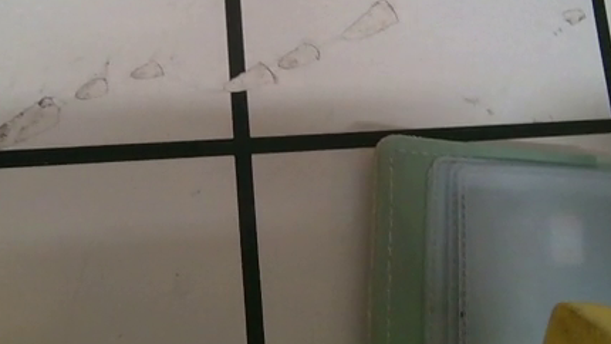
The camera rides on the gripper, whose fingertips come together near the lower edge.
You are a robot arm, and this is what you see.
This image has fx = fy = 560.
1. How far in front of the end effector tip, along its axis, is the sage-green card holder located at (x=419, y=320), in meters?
0.026 meters
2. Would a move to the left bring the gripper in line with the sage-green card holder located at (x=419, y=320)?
no
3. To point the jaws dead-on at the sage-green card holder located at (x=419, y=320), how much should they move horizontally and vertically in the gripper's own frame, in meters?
right: 0.035 meters and down: 0.025 meters
